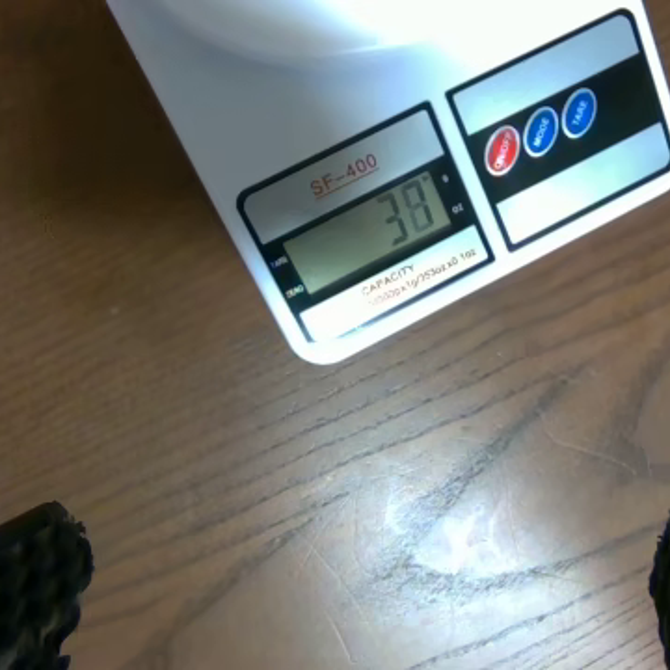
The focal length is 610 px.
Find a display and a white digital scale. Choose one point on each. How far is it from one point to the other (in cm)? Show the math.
Display: at (401, 216), depth ~ 19.2 cm
White digital scale: at (421, 136), depth ~ 18.8 cm
Gap in the image plane ~ 2.5 cm
Depth gap = 19.2 - 18.8 = 0.4 cm
Distance = sqrt(gap in the image plane**2 + depth gap**2) = sqrt(2.5**2 + 0.4**2) = 2.5 cm
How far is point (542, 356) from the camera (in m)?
0.224
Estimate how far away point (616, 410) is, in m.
0.231
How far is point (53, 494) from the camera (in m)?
0.205
